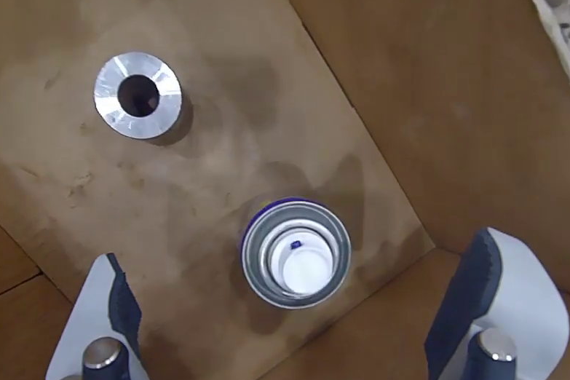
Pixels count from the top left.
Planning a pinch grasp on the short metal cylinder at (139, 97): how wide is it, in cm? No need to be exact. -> 4 cm
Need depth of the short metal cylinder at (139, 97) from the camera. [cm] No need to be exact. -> 17 cm
